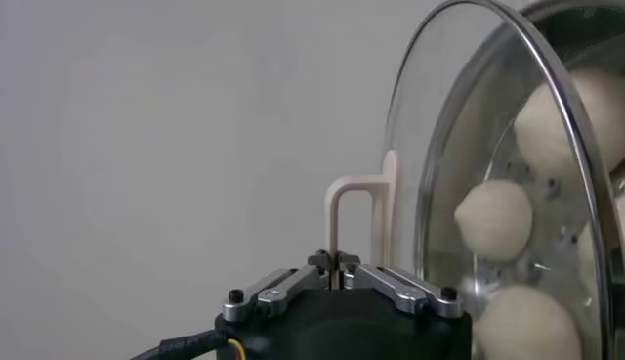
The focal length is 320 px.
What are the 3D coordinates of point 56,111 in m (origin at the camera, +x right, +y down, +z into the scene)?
(-0.436, -0.121, 0.534)

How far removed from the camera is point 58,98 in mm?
531

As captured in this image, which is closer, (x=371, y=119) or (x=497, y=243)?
(x=497, y=243)

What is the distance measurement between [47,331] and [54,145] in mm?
334

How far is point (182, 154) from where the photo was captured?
1.779ft

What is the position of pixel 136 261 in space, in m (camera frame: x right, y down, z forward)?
(-0.317, 0.139, 0.563)

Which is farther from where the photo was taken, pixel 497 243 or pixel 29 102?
pixel 29 102

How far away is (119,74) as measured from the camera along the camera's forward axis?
0.53m

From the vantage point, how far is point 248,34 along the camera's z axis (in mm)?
518

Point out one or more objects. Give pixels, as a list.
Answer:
- lid [459,147]

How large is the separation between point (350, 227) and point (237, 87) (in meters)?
0.30

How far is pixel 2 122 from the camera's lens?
0.54 metres

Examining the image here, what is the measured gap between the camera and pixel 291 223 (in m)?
0.55

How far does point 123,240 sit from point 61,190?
0.14 m

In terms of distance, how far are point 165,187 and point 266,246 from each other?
20.0 centimetres

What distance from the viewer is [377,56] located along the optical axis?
0.51 metres

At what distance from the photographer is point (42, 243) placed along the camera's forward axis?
55.6cm
